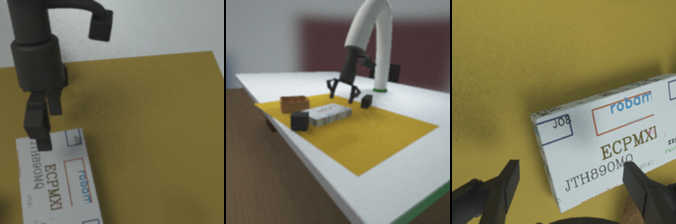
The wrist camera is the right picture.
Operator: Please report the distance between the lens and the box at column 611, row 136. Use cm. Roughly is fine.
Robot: 18 centimeters
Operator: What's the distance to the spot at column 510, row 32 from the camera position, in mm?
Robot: 157 millimeters
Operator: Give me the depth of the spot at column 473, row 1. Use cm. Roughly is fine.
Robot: 14 centimeters
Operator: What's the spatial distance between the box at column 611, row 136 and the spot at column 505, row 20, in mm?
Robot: 144 millimeters
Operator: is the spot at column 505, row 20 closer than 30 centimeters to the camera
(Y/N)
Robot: Y
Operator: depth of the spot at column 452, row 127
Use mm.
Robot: 151 millimeters
